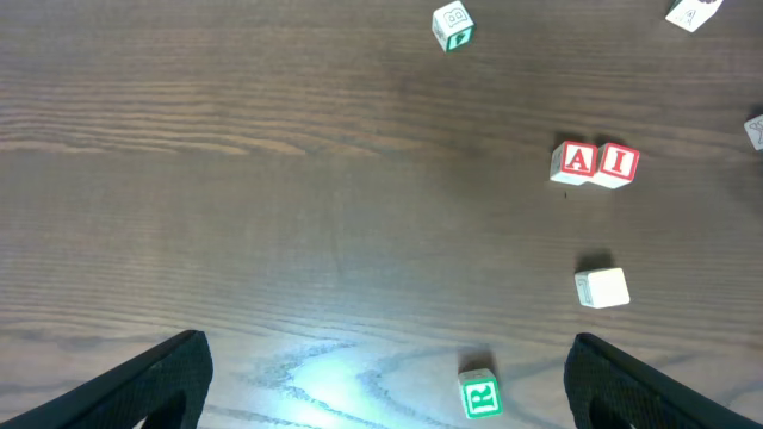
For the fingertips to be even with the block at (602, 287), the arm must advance 0.20 metres.
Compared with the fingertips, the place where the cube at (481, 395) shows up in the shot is lower.
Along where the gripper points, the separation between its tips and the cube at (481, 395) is 0.15 metres.
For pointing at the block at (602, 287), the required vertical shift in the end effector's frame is down.
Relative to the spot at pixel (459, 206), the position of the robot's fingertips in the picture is lower.
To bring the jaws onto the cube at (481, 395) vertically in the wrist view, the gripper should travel 0.20 metres down.
